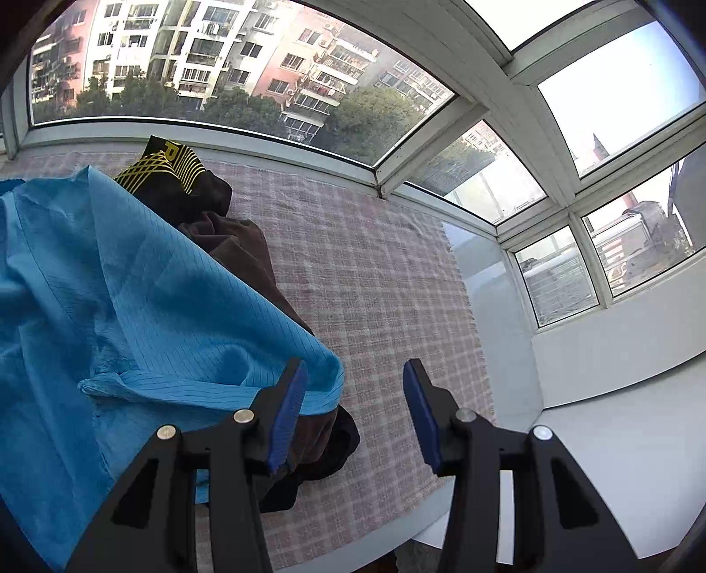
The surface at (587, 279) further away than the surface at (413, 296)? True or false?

True

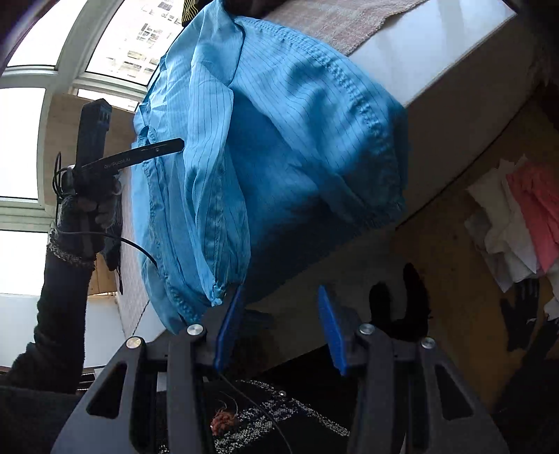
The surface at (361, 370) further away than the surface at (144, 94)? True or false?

False

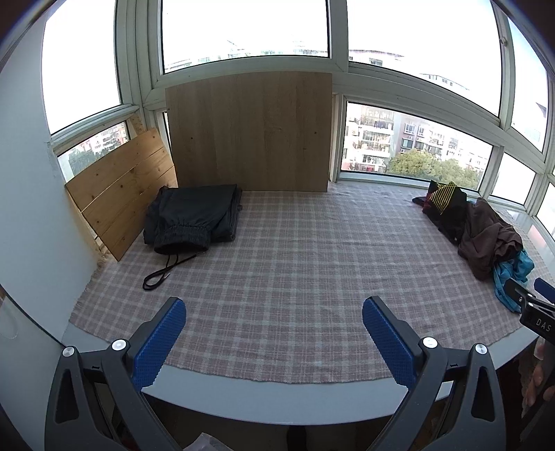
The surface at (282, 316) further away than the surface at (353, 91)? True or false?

False

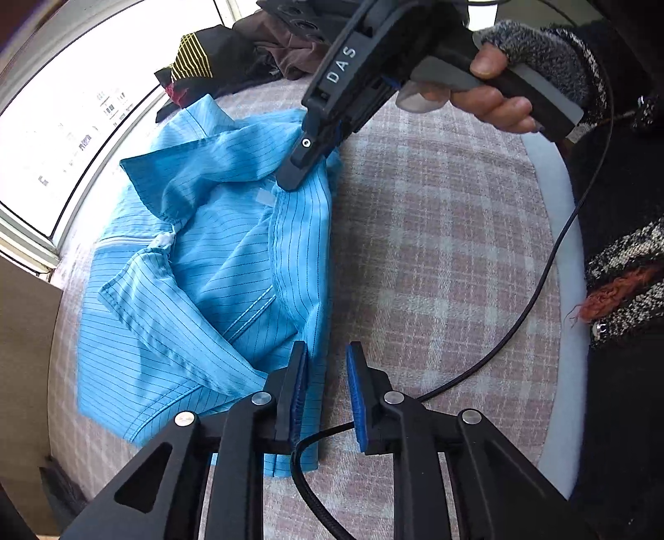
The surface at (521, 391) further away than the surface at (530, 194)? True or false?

False

